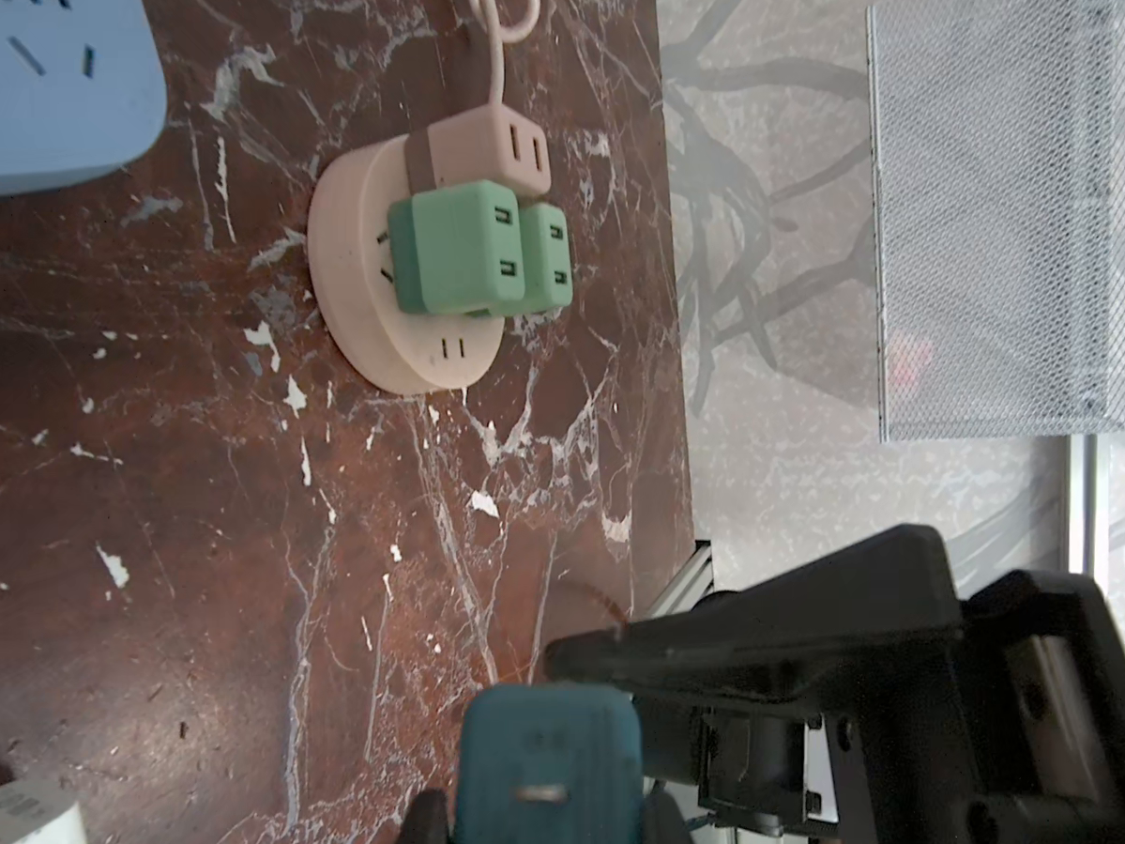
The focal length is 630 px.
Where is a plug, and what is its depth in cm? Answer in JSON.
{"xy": [452, 230], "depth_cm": 23.5}
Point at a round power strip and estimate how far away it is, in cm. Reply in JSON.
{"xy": [409, 351], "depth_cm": 25.9}
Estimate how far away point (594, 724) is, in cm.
9.1
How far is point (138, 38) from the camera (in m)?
0.166
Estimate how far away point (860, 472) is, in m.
0.691
